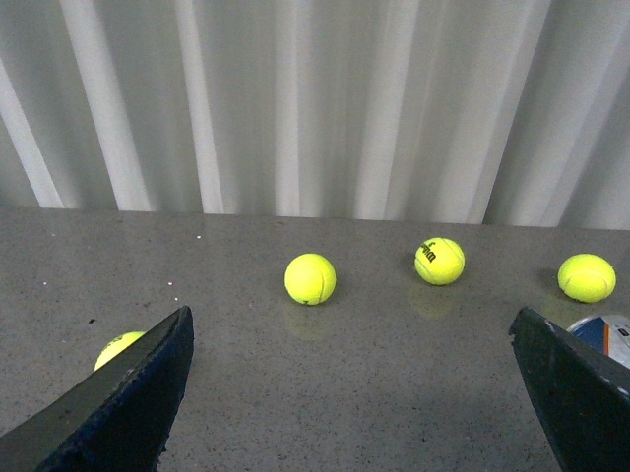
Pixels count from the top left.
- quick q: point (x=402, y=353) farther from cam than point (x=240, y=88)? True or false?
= False
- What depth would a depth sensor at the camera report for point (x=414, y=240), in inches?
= 27.1
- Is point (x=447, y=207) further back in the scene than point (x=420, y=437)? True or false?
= True
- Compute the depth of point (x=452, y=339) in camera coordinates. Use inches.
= 19.1
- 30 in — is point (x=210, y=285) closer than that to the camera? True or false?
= True
